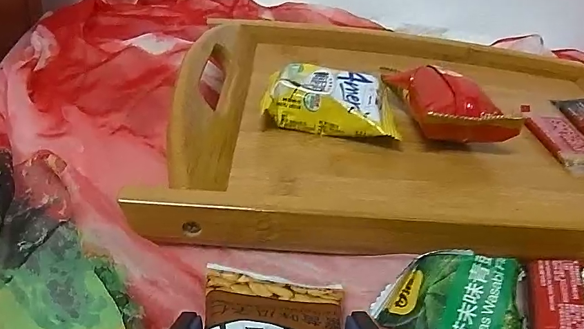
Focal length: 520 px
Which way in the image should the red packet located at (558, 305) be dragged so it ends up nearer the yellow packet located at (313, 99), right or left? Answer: Left.
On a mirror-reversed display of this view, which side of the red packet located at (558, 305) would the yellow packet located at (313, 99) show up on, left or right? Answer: Right.
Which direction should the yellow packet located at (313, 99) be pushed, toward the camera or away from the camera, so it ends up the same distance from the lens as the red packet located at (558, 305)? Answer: Toward the camera.
